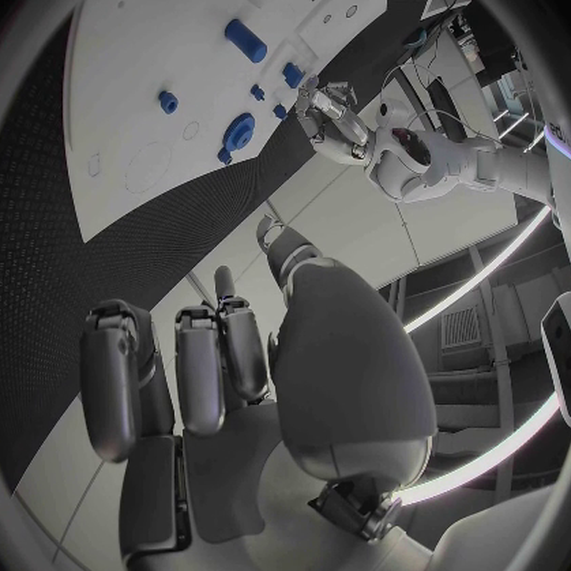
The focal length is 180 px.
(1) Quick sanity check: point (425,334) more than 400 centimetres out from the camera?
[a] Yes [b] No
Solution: [b]
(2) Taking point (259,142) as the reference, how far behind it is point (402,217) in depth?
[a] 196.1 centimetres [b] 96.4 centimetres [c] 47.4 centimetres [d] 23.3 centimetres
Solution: [b]
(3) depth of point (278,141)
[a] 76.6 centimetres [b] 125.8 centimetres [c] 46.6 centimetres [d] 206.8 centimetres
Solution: [c]
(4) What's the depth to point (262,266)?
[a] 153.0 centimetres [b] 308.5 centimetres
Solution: [a]
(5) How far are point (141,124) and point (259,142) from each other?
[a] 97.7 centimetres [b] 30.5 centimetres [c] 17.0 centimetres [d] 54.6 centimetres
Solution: [b]
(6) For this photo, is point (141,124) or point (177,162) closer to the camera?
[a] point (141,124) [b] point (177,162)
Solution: [a]
